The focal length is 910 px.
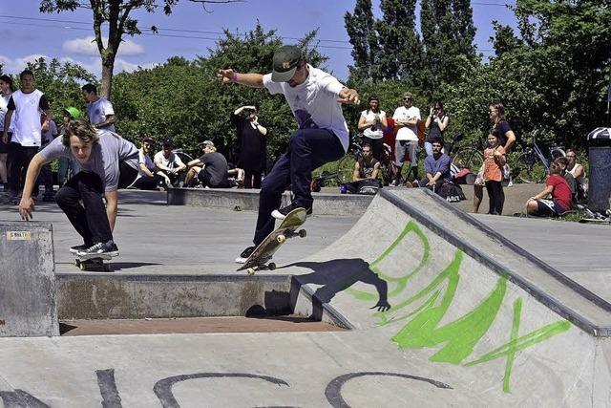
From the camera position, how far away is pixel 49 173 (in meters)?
14.1

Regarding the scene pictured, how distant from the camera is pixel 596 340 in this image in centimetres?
441

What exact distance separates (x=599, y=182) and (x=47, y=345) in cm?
970

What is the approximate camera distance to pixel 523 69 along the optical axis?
32281 mm

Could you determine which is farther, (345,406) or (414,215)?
(414,215)

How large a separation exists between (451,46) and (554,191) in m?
51.1

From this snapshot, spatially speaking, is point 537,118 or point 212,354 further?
point 537,118

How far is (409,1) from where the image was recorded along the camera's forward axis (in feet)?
214

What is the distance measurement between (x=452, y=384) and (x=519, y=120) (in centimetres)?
2857

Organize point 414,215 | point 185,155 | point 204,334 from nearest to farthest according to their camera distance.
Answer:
1. point 204,334
2. point 414,215
3. point 185,155

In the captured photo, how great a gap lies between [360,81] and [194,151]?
2803cm

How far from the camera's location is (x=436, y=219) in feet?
21.3

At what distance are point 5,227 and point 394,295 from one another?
2551 mm

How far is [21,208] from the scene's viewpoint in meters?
6.19

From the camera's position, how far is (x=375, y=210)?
744cm

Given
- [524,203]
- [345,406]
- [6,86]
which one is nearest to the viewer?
[345,406]

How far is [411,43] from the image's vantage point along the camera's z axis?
212ft

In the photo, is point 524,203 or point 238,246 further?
point 524,203

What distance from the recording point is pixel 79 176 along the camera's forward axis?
21.4 feet

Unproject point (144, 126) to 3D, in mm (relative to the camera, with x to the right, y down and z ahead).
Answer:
(-5361, -2577, 30453)

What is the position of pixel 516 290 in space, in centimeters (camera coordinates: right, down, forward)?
(119, 49, 514)

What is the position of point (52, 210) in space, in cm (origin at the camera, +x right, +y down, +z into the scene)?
(-329, 9, 1184)

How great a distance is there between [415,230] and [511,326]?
1634 millimetres
